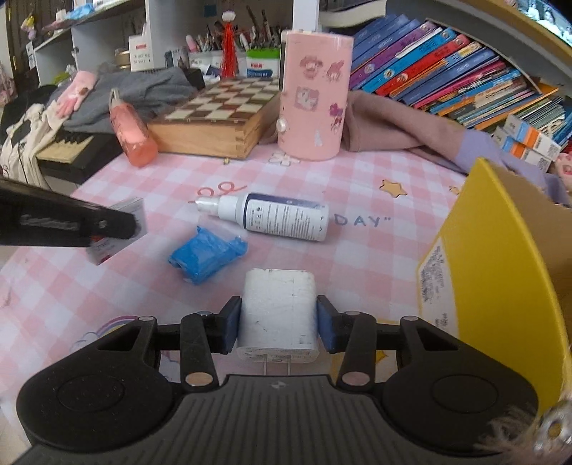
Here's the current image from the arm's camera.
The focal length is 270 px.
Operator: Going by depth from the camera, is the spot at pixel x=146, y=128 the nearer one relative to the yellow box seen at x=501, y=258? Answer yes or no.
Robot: no
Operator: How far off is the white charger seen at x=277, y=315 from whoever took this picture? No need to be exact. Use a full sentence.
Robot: The scene depth at the white charger seen at x=277, y=315 is 122 millimetres.
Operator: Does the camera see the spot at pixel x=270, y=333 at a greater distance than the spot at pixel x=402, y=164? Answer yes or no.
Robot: no
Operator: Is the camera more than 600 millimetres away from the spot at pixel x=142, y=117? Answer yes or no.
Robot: no
